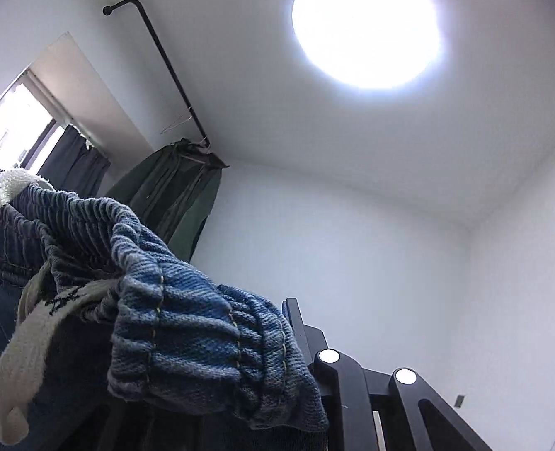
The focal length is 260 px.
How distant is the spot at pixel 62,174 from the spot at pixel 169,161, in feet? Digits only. 2.7
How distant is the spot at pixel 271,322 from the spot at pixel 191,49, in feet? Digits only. 4.1
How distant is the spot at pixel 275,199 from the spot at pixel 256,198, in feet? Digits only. 0.4
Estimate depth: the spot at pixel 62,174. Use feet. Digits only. 4.1
